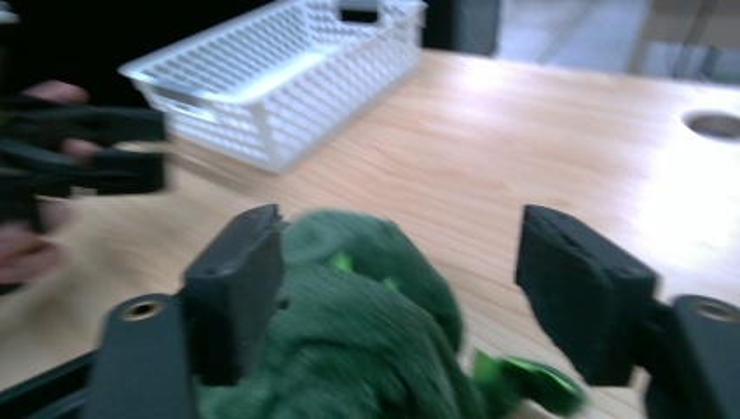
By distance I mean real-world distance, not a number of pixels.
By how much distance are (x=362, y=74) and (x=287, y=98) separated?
11.0cm

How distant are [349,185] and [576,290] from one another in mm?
274

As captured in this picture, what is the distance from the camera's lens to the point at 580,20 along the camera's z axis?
2218 mm

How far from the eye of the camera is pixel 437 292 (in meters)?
0.19

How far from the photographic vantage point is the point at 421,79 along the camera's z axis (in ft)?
1.58

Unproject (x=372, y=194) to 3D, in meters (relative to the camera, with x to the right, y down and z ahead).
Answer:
(0.004, -0.014, 0.326)

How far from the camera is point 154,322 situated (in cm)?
6.1

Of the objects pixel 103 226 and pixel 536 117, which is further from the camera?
pixel 536 117

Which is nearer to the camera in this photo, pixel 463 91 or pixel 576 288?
pixel 576 288

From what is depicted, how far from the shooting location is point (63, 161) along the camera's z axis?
18.0 cm

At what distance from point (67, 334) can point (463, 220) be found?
291mm

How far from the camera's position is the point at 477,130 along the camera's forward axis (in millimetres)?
380

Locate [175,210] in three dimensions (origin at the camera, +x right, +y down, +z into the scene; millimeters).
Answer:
(-178, 0, 348)

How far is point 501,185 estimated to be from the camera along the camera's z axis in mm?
312

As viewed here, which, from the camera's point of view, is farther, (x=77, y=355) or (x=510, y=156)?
(x=510, y=156)

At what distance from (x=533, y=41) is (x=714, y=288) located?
2213 mm

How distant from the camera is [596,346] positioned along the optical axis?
6.9 centimetres
